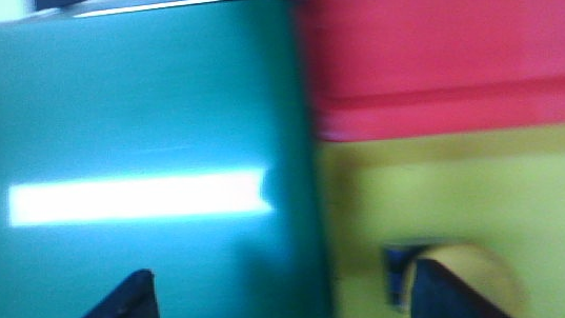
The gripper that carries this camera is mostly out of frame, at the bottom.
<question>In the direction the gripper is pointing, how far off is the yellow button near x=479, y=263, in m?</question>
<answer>~0.049 m.</answer>
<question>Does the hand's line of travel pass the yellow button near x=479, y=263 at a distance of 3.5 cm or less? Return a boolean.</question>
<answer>False</answer>
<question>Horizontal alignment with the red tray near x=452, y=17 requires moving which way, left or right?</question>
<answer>Right.</answer>
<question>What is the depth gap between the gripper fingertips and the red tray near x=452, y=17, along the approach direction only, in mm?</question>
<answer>~163 mm.</answer>
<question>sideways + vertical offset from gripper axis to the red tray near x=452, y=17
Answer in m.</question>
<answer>Right by 0.083 m, up by 0.049 m.</answer>
